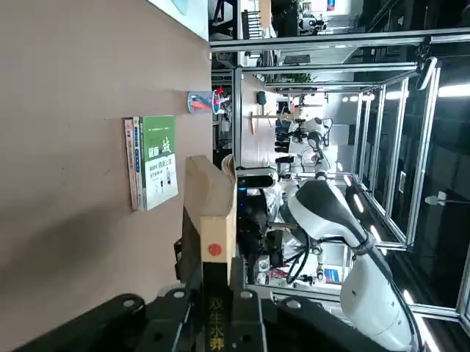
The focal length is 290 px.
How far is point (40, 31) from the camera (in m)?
0.452
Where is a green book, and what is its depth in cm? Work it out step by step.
Location: (157, 128)
Edge pixels: (156, 116), (160, 203)
Size in pixels = √((160 − 156)² + (203 − 116)²) = 87 px
Physical size ≈ 23.6 cm
Depth = focal length × physical size ÷ size in pixels = 290 × 23.6 ÷ 87 = 78.7 cm
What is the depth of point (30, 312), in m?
0.460
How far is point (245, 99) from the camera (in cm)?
204.4
